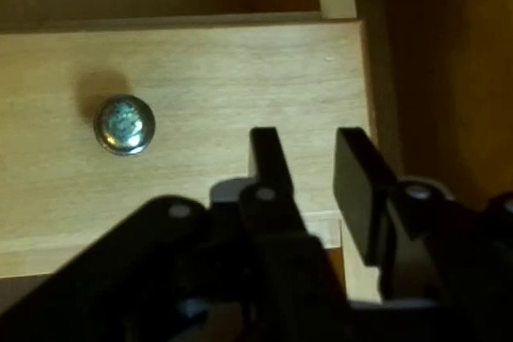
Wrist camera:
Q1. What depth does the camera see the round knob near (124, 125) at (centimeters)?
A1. Maybe 22.5 cm.

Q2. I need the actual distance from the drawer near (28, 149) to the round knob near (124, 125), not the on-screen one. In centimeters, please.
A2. Approximately 4.2 cm.

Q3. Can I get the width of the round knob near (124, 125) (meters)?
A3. It's about 0.022 m across.

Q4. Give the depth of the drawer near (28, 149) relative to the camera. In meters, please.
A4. I'd estimate 0.235 m.

